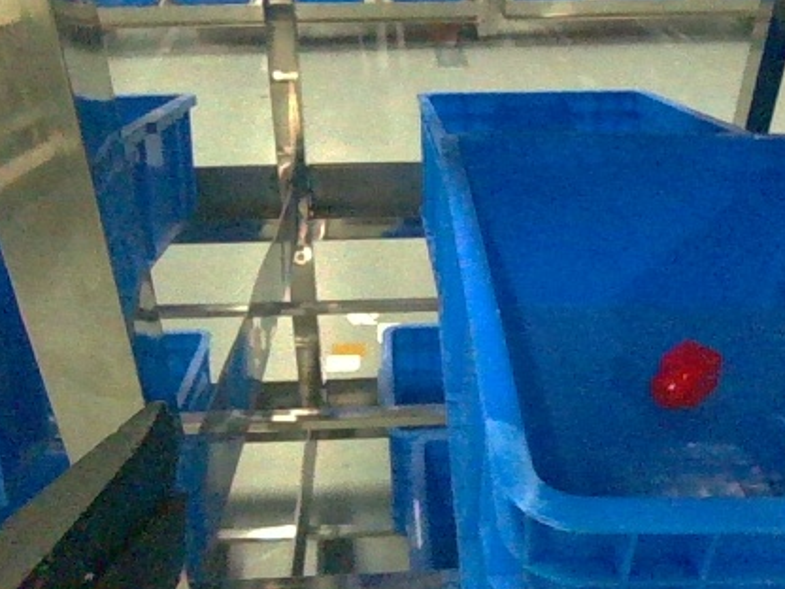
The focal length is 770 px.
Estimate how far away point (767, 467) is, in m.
0.510
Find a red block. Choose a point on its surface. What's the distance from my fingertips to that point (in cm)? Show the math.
Where the fingertips would meet: at (492, 413), depth ≈ 10.0 cm
Red block: at (685, 380), depth ≈ 55.7 cm
Forward = object depth - fingertip depth = 55.7 - 10.0 = 45.7 cm
Right of the fingertips ≈ 18.1 cm
Down from the fingertips ≈ 8.0 cm
Distance = √(forward² + right² + down²) = √(45.7² + 18.1² + 8.0²) = 49.8 cm
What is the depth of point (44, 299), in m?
0.275
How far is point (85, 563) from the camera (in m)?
0.076
